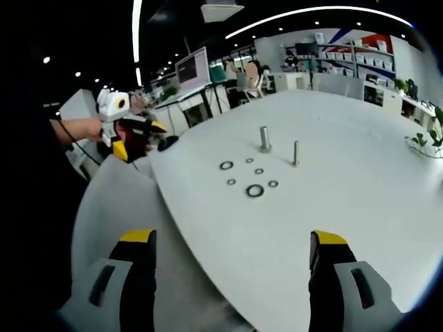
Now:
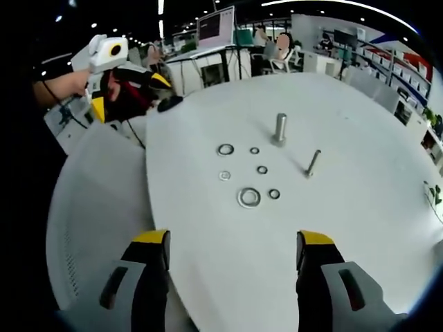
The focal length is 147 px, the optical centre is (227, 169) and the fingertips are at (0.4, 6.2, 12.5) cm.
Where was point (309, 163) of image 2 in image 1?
[293, 155]
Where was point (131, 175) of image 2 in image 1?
[149, 200]
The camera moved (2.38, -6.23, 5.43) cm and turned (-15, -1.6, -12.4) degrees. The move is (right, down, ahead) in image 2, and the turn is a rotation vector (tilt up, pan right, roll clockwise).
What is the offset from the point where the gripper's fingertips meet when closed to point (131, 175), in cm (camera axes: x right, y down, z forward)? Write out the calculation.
Same point in image 1: (149, 200)
Lens distortion: noticeable, but triangulation still works here
Without the rotation = (149, 200) rotated by (15, 1.6, 12.4) degrees = (154, 145)
Parallax in y = 145 - 175 = -30 px
Pixels from centre = 145 - 169 = -24 px
Depth = (focal length * move down - pixels from centre * move ahead) / parallax = (147 * (-6.23) - (-24) * 5.43) / (-30) = (-915.81 - (-130.32)) / (-30) = -785.49 / (-30) = 26.2 cm
Right of the camera: about -19.9 cm
Down from the camera: about 1.3 cm
Offset = (right, down, depth) - fingertips = (-19.9, 1.3, 26.2) - (0.4, 6.2, 12.5) = (-20.3, -4.9, 13.7) cm
Between the fingers? no
